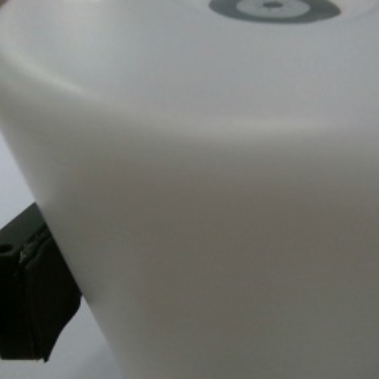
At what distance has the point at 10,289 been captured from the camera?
0.071 m

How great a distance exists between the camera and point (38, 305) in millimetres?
74

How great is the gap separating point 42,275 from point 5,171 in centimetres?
26.2

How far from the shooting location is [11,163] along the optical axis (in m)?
0.311

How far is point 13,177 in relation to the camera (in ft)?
0.972

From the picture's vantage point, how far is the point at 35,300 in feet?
0.238

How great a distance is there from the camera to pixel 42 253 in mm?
73

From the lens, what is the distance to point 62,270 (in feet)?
0.261

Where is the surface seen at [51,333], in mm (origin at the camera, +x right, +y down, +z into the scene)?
(-31, 33, 79)

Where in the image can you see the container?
[272, 196]

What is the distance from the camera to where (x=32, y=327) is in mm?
73

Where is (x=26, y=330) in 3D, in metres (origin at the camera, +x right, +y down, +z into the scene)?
(-0.034, 0.030, 0.074)
